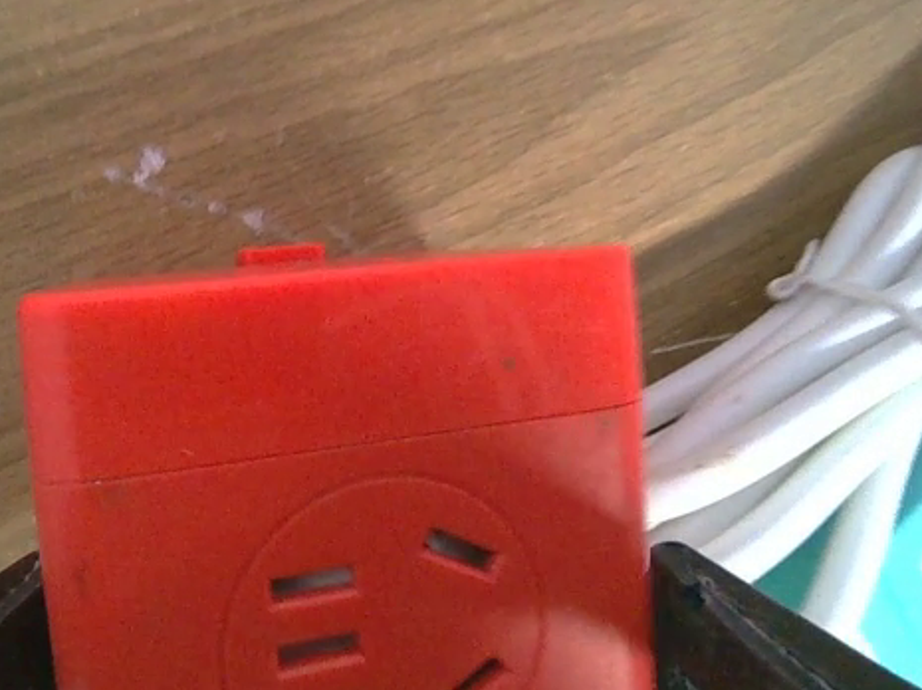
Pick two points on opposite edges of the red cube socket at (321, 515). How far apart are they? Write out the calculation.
Real size ≈ 5.6 cm
Opposite edges: (38, 515), (641, 515)
Size in pixels = 641 − 38 = 603 px
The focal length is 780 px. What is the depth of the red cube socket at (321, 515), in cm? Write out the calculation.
Depth = focal length × real size / size in pixels = 780 × 5.6 / 603 = 7.2 cm
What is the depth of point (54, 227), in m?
0.117
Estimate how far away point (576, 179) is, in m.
0.139
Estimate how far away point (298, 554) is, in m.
0.069
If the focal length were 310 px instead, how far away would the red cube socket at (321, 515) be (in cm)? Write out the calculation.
Depth = focal length × real size / size in pixels = 310 × 5.6 / 603 = 2.9 cm
